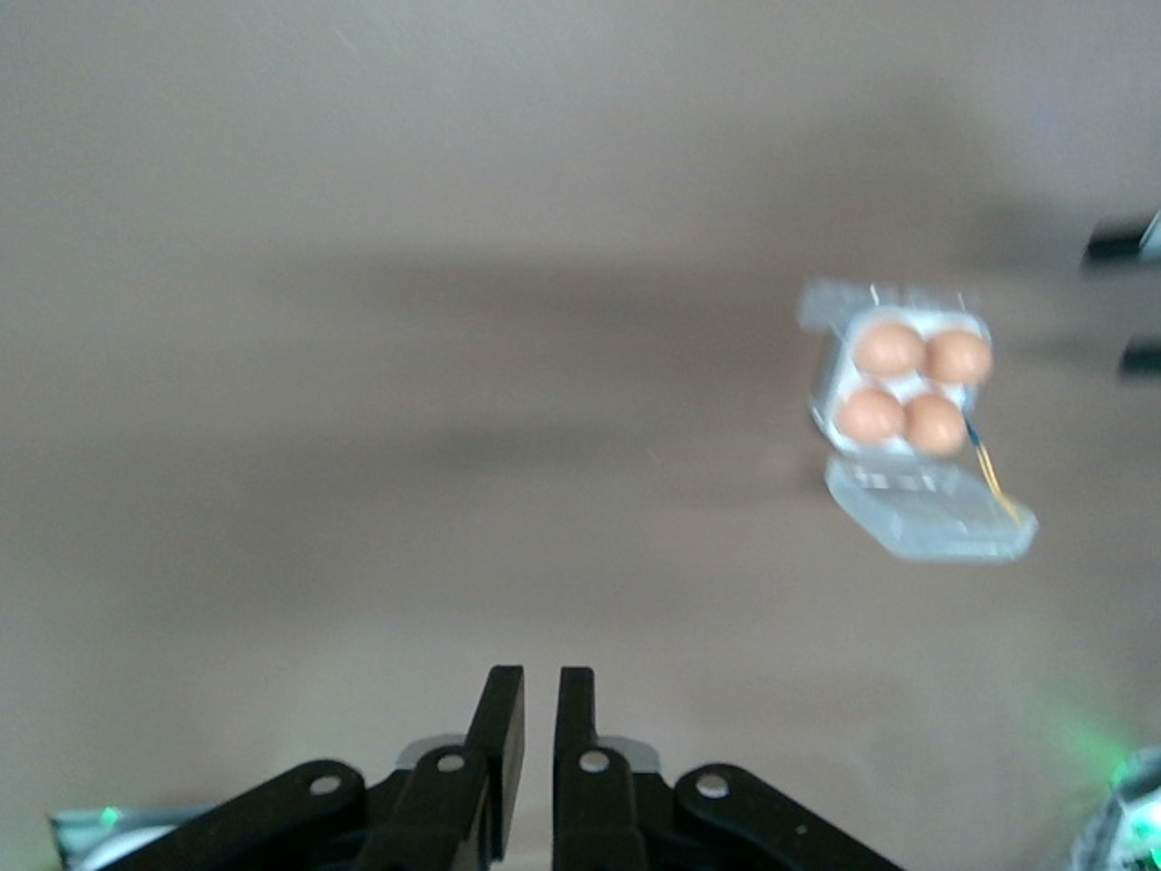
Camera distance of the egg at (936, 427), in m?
0.478 m
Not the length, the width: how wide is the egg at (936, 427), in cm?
4.0 cm
